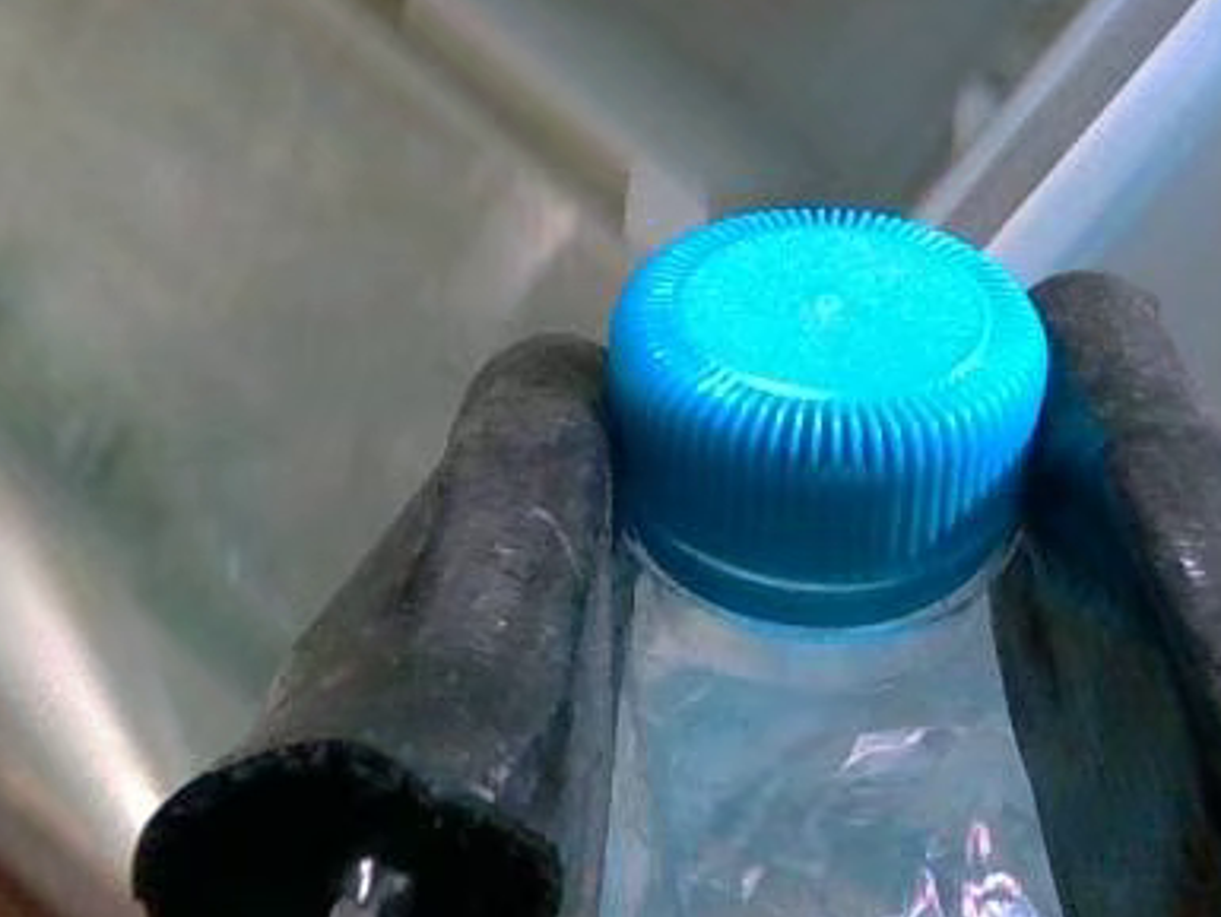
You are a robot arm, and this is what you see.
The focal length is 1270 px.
(1) width check, the cap vs 0.05 m: is it wider
a: No b: Yes
Solution: a
